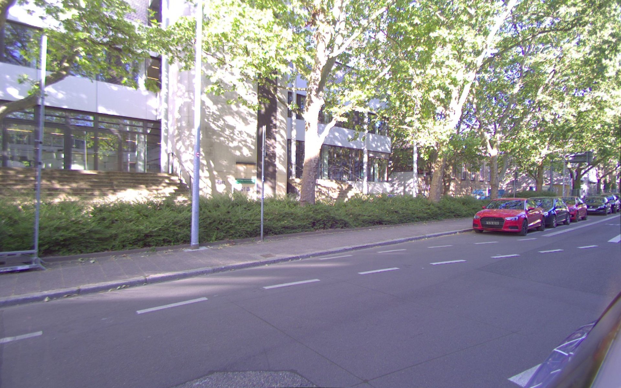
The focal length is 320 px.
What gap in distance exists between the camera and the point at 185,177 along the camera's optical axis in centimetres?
1654

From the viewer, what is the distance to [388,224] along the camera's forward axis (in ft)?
43.9

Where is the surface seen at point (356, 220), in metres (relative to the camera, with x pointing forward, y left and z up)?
(12.52, -1.97, -1.12)

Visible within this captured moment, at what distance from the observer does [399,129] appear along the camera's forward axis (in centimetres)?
4323

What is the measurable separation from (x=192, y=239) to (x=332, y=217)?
5.04 meters

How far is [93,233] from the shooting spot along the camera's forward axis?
7.00 meters

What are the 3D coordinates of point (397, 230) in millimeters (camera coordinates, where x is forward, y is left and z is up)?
(12283, -3508, -1478)

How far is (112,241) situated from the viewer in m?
7.19

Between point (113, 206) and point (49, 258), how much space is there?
204 cm

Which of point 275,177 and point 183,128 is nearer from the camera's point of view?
point 183,128

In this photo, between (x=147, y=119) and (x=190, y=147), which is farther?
(x=147, y=119)

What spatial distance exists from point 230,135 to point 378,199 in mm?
8537

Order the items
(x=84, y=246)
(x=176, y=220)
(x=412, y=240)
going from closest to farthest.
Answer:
(x=84, y=246) → (x=176, y=220) → (x=412, y=240)

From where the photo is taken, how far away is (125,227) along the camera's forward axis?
7453 millimetres

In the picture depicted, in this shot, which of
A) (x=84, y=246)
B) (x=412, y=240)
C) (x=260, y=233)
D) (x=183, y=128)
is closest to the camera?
(x=84, y=246)

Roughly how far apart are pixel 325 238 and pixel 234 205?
3052mm

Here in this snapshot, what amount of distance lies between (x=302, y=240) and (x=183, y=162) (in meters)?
9.91

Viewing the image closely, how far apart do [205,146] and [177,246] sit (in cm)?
964

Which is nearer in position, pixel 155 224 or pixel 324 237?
pixel 155 224

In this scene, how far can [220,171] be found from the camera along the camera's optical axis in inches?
673

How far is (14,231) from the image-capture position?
621 cm

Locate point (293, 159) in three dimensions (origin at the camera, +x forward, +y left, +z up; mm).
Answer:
(21468, 866, 1974)

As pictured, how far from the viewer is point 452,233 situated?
1251 centimetres
